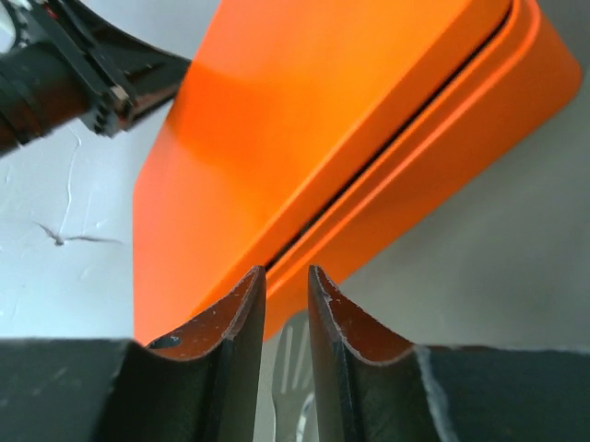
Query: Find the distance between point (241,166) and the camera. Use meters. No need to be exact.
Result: 0.20 meters.
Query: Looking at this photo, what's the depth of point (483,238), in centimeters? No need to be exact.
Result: 16 centimeters.
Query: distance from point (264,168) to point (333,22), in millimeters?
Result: 72 millimeters.
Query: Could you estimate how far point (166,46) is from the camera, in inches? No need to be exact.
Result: 17 inches.
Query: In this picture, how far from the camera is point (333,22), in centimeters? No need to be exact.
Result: 15 centimeters.
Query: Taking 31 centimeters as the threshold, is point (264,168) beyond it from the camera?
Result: Nope.
